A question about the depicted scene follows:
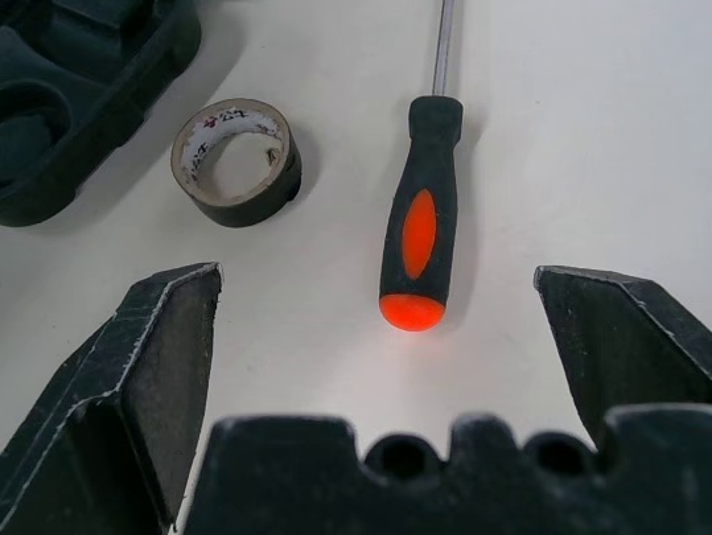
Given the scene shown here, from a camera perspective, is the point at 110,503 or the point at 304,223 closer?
the point at 110,503

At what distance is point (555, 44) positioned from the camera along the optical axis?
0.237 m

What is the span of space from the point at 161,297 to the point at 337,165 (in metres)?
0.163

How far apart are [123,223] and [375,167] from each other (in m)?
0.112

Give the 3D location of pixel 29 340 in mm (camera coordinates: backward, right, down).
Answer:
(-212, -134, 30)

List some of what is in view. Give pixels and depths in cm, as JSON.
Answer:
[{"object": "screwdriver", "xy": [420, 221], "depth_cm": 19.6}, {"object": "tape roll", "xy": [235, 159], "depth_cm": 23.2}]

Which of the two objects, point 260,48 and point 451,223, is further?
point 260,48

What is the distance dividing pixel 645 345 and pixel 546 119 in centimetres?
17.5

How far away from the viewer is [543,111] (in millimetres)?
226

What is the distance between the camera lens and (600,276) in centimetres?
8.3

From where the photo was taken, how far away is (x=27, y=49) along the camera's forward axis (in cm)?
24.5

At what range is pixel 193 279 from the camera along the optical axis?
0.087 m

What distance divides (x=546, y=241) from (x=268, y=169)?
0.392 ft

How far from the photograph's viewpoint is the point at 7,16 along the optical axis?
257 mm

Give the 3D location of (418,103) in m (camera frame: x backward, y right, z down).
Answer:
(-0.221, 0.026, -0.069)

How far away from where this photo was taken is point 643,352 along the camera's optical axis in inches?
2.81

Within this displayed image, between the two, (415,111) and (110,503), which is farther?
(415,111)

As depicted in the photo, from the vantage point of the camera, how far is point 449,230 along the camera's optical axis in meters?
0.197
